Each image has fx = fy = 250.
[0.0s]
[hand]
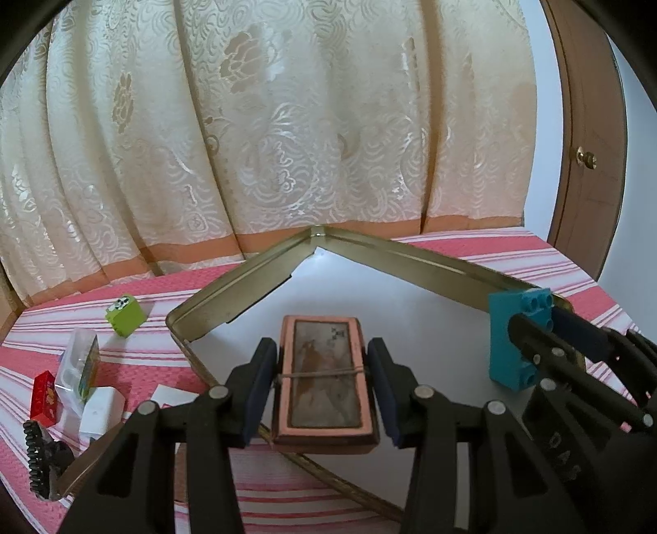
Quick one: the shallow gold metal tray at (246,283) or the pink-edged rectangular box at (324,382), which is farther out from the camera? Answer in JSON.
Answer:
{"estimate": "shallow gold metal tray"}
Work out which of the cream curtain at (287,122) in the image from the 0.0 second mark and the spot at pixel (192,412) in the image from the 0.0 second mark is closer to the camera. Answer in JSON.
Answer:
{"estimate": "spot at pixel (192,412) in the image from the 0.0 second mark"}
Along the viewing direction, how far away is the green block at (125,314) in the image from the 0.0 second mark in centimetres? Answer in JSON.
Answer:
{"estimate_cm": 21.7}
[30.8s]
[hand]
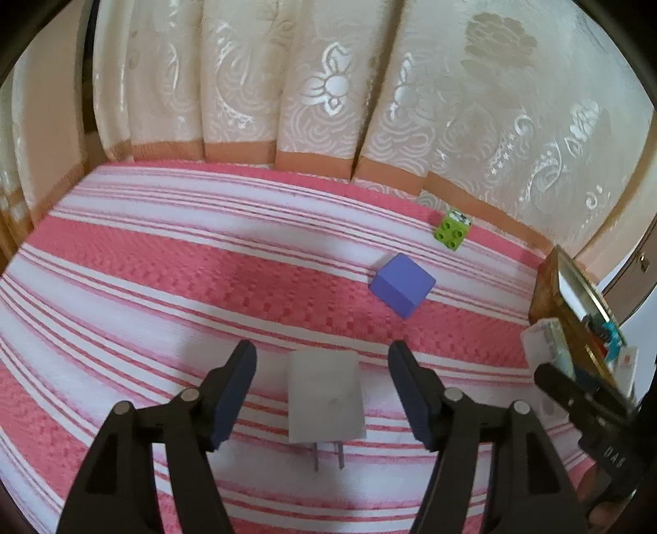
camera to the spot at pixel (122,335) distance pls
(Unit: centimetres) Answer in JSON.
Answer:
{"estimate_cm": 12.3}
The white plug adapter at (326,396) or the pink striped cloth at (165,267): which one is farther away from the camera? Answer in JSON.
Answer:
{"estimate": "pink striped cloth"}
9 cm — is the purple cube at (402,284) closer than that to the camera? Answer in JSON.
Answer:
{"estimate": false}
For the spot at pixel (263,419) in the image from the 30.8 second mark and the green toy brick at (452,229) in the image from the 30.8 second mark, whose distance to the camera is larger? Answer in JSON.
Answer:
{"estimate": "green toy brick at (452,229) in the image from the 30.8 second mark"}
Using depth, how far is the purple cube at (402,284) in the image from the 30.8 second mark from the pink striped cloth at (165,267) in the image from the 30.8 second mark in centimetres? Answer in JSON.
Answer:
{"estimate_cm": 17.9}
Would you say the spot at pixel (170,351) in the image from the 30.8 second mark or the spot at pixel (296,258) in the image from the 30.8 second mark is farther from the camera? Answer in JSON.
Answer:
{"estimate": "spot at pixel (296,258) in the image from the 30.8 second mark"}
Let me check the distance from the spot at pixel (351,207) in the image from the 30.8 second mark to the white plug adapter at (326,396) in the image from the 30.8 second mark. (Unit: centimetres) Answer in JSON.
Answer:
{"estimate_cm": 20.6}
